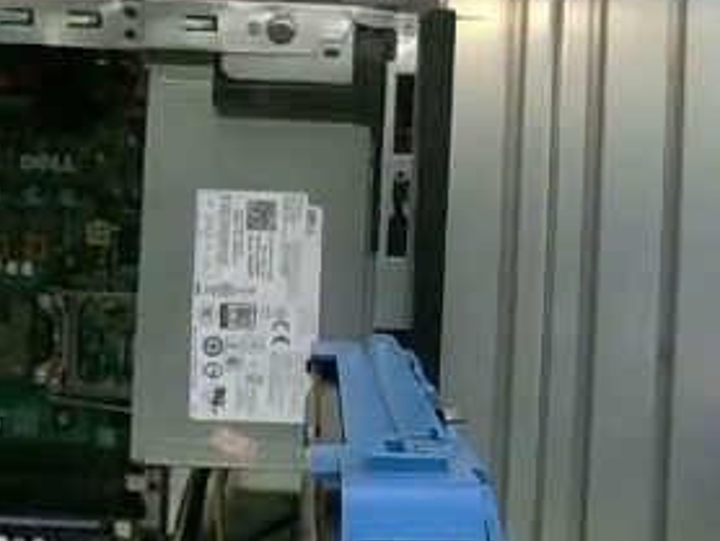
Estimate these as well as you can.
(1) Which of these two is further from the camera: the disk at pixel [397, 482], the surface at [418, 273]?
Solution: The surface at [418, 273]
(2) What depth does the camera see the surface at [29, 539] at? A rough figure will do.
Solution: About 48 centimetres
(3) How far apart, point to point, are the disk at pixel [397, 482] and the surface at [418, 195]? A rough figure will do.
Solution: About 21 centimetres
